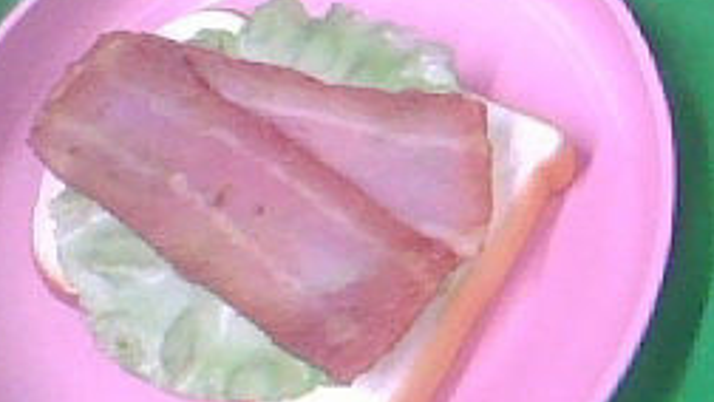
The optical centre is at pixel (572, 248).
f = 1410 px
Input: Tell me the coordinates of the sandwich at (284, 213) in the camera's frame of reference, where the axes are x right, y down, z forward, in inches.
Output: (-2.9, -0.3, 14.4)
